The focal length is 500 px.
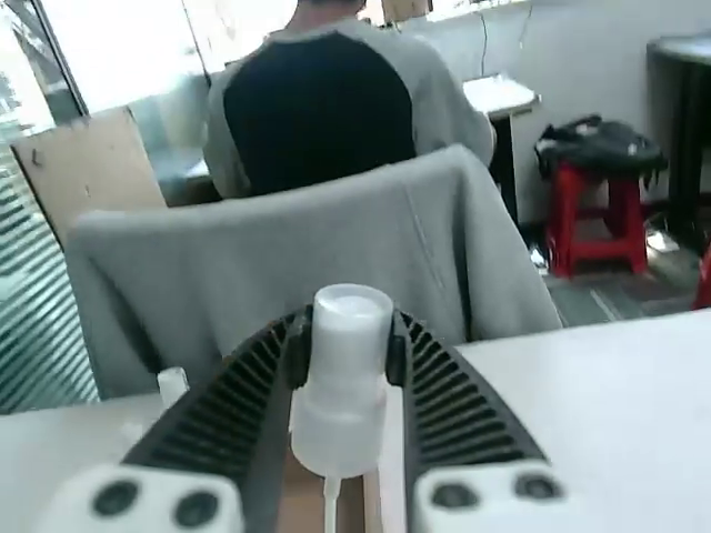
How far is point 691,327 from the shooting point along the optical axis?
1.602ft

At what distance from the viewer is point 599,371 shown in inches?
18.17

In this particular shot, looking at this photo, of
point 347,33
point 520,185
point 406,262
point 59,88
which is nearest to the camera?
point 406,262

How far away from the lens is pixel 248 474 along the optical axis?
83mm

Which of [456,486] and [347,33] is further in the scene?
[347,33]

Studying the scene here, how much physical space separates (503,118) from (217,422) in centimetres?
163.7

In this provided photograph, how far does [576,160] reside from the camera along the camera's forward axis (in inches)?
72.20

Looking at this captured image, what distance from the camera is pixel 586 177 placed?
187.4 cm

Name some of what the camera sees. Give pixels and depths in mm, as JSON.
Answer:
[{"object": "fabric-draped chair", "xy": [300, 254], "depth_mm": 475}]

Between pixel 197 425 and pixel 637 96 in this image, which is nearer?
pixel 197 425

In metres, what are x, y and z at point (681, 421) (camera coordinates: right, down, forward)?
(0.250, 0.122, 0.398)

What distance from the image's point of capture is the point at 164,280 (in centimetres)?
50.7

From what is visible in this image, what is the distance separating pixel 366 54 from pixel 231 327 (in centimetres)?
46.1

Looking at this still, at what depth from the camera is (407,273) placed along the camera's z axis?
1.573 ft

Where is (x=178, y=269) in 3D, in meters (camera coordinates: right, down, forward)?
(-0.185, 0.002, 0.496)

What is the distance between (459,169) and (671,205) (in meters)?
1.963

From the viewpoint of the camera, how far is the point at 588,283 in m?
1.875

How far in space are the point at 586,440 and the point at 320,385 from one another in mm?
339
